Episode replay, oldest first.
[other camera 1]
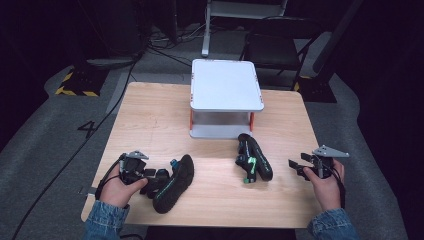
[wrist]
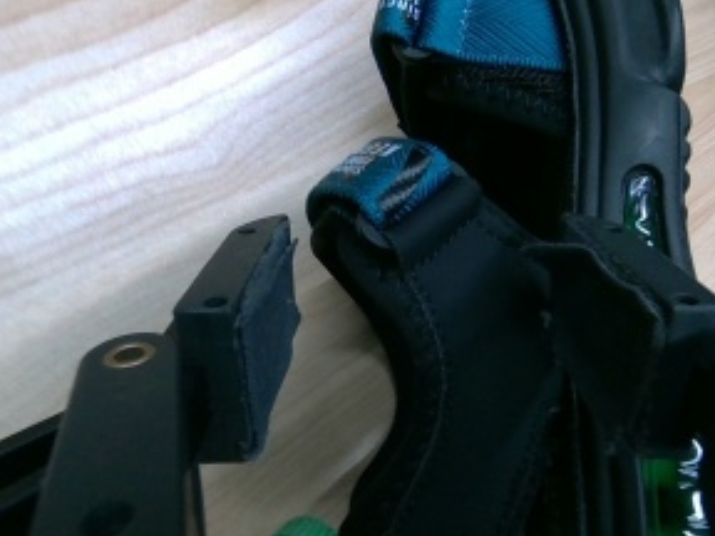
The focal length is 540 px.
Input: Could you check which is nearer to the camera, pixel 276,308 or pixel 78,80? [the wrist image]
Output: Pixel 276,308.
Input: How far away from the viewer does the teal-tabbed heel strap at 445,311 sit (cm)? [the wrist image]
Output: About 10.4 cm.
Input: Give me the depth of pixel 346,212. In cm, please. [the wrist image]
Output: About 10.6 cm.
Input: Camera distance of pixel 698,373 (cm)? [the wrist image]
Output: About 7.1 cm.
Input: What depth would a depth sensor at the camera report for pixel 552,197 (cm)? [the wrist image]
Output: About 12.1 cm.
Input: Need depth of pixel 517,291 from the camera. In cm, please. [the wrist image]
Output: About 10.6 cm.
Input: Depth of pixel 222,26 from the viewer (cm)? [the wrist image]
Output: About 16.7 cm.
